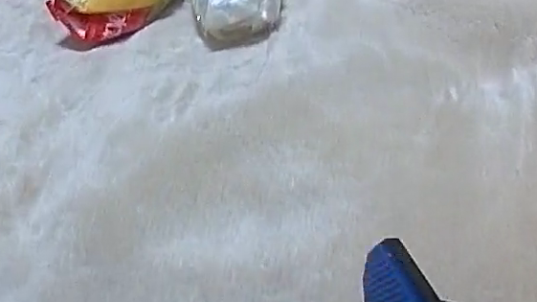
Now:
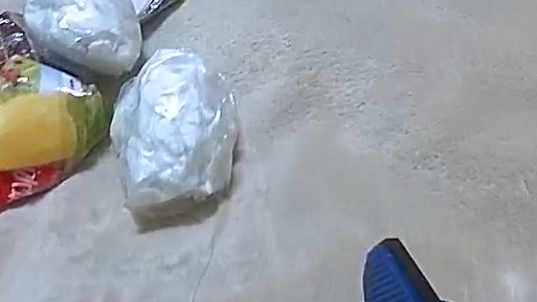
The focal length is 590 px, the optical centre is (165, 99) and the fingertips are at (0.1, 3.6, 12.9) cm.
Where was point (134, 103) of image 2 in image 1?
out of view
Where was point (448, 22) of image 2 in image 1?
out of view
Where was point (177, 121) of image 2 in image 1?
out of view
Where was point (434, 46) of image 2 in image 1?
out of view
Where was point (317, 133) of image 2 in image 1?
out of view
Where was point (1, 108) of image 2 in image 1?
out of view
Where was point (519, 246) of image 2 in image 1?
[493, 68]
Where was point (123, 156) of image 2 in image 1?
out of view
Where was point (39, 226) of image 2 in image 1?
[129, 52]
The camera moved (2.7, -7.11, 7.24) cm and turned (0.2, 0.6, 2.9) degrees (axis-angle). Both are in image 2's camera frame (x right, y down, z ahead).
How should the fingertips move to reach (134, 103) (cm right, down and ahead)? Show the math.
In image 1: out of view, so can't triangulate
Depth ~ 21.0 cm
Right of the camera = (x - centre x) * depth / focal length = (134 - 165) * 21.0 / 590 = -1.1 cm
Down from the camera = (y - centre y) * depth / focal length = (103 - 99) * 21.0 / 590 = 0.1 cm
Offset = (right, down, depth) - fingertips = (-1.1, 0.1, 21.0) - (0.1, 3.6, 12.9) = (-1.2, -3.5, 8.1) cm
Between the fingers? no
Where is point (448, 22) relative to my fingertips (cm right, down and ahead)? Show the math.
In image 1: out of view, so can't triangulate
Depth ~ 23.1 cm
Right of the camera ~ 12.2 cm
Down from the camera ~ -3.3 cm
Offset = (right, down, depth) - fingertips = (12.2, -3.3, 23.1) - (0.1, 3.6, 12.9) = (12.1, -6.9, 10.2) cm
Between the fingers? no
